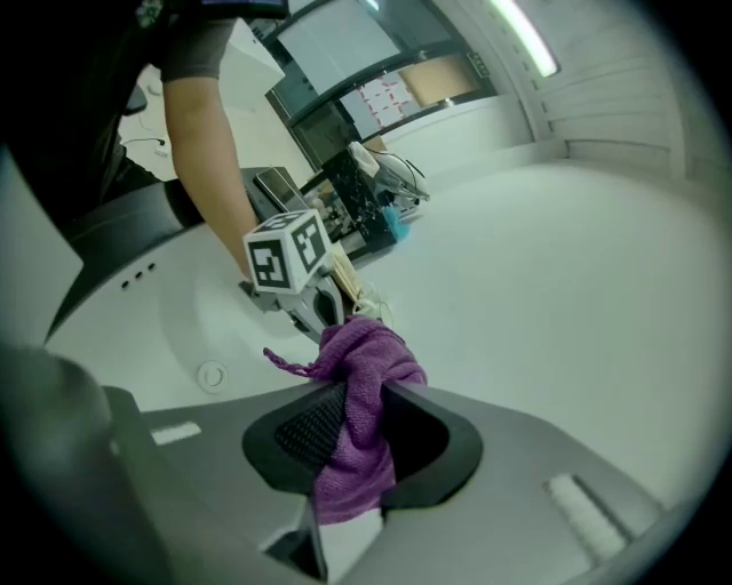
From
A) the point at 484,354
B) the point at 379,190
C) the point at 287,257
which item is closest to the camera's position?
the point at 287,257

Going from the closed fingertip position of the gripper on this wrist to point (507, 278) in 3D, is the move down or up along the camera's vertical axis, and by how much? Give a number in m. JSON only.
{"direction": "up", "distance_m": 0.085}

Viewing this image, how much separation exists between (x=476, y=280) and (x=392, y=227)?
21.85 inches

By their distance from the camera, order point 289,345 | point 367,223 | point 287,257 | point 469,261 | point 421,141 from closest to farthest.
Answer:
point 287,257, point 289,345, point 469,261, point 367,223, point 421,141

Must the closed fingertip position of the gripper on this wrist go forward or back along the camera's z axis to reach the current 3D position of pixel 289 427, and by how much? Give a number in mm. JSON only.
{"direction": "back", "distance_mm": 56}

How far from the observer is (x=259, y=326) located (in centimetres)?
34.3

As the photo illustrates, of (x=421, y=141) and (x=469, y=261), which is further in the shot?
(x=421, y=141)

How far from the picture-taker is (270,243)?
15.4cm

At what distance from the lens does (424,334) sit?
37.4 cm

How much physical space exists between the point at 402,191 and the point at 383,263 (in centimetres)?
56.1

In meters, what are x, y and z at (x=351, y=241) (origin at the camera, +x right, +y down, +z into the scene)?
(-0.088, -0.282, 0.966)

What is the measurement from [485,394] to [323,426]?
26.8 centimetres

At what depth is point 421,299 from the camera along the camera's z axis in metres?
0.47

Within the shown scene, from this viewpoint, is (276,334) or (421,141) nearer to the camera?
(276,334)

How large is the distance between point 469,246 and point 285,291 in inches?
24.74

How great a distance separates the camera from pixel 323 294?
25.2 centimetres

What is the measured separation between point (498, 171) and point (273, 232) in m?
2.19

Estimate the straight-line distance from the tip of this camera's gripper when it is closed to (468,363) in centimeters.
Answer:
26.0

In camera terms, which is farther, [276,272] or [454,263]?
[454,263]

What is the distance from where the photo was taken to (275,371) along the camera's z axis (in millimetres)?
321

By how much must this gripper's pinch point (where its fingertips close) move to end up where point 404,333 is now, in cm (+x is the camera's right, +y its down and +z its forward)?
(9.7, 4.9, 30.0)

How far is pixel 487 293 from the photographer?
1.206 ft

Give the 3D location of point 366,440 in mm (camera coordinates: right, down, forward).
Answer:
(0, 83, 78)

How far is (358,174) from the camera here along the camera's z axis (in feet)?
2.25

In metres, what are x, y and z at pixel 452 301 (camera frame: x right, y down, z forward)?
(0.216, 0.026, 0.410)

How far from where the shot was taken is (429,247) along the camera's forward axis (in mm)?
712

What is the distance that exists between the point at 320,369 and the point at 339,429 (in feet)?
0.12
